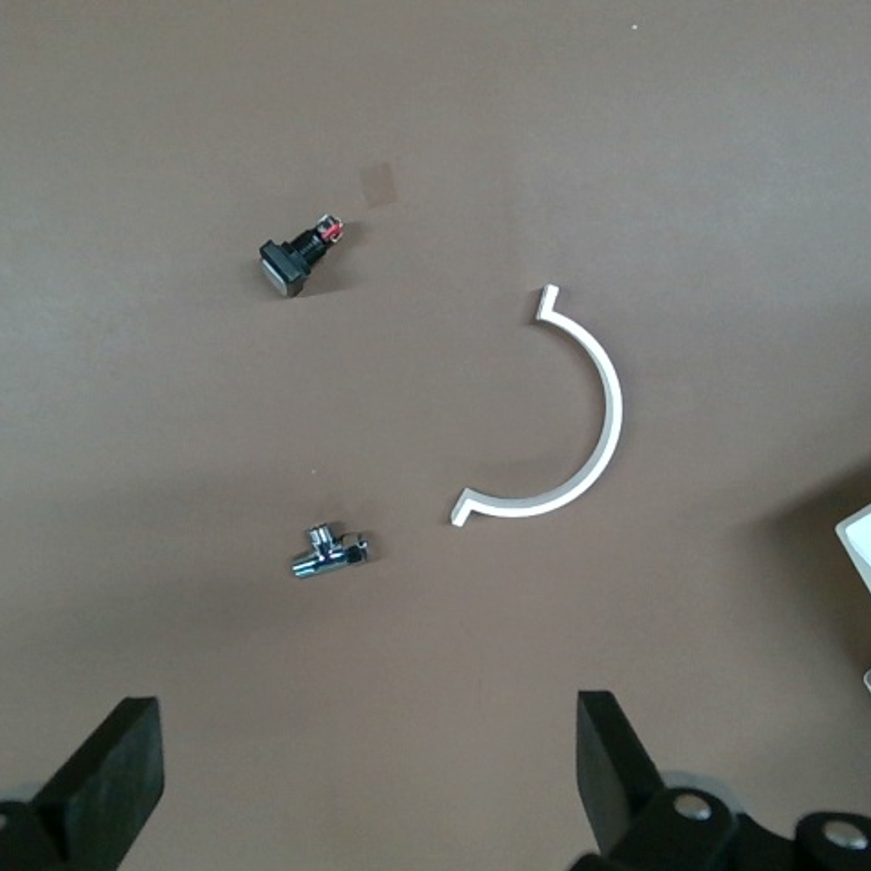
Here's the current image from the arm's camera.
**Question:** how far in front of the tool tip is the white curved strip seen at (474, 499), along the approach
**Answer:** 0.377 m

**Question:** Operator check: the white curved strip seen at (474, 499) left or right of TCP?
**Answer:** right

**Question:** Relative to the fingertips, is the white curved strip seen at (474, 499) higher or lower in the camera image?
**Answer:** higher

